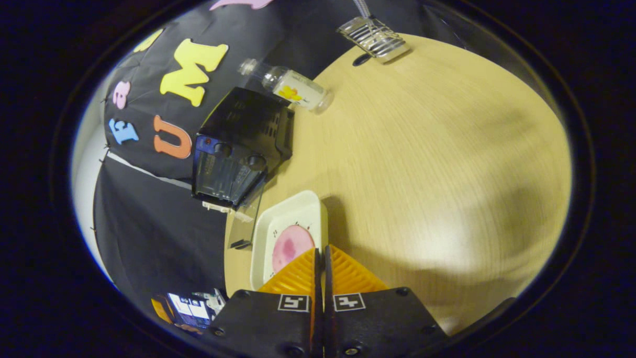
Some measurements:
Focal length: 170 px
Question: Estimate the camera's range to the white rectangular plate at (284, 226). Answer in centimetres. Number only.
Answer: 21.9

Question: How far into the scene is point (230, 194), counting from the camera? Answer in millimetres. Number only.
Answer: 533

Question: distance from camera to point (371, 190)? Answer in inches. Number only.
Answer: 6.4

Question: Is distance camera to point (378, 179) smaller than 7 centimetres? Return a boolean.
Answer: False

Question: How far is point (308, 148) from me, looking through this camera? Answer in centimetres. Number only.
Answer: 29.9

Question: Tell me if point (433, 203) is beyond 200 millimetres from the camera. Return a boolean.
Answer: False

